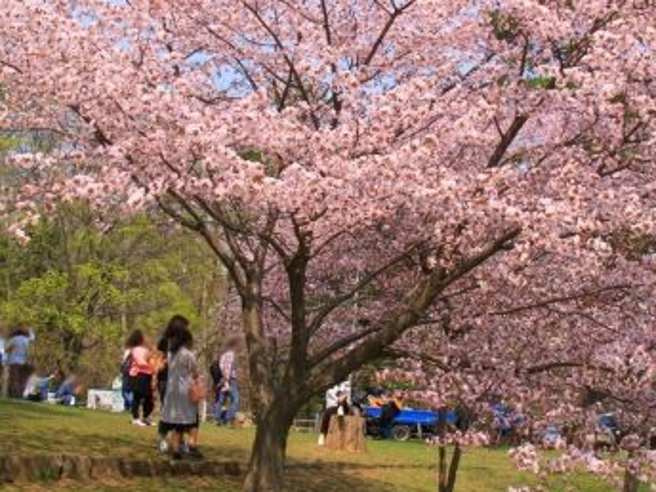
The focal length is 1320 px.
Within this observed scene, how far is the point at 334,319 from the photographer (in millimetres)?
14783

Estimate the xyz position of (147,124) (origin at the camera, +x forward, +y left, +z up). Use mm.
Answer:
(10818, 1479, 994)

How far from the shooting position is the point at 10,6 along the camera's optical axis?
11211mm

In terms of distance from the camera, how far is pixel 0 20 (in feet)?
37.0

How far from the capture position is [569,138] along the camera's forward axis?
11.7 metres

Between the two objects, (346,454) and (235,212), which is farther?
(346,454)

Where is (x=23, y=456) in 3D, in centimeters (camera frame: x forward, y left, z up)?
(1260, 289, -200)

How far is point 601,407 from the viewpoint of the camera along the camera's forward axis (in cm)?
1248

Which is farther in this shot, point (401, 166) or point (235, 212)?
point (235, 212)

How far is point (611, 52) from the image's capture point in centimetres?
1075

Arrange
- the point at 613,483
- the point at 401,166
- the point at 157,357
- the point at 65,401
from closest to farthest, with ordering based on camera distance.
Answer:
the point at 401,166, the point at 613,483, the point at 157,357, the point at 65,401

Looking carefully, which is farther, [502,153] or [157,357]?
[157,357]

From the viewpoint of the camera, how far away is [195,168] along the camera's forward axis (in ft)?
35.6

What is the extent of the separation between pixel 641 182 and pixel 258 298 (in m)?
4.09

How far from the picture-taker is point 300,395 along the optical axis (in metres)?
12.8

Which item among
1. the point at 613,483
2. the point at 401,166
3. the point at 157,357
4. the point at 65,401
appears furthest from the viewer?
the point at 65,401

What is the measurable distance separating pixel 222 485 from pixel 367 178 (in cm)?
530

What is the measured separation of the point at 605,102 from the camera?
10.6 m

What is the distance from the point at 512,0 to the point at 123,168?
3.52 meters

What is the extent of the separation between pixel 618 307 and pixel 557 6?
278 cm

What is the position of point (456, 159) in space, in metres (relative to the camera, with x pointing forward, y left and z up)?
(12.15, -1.19, 0.80)

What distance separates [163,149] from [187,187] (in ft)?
1.25

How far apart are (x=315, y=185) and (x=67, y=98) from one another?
239 centimetres
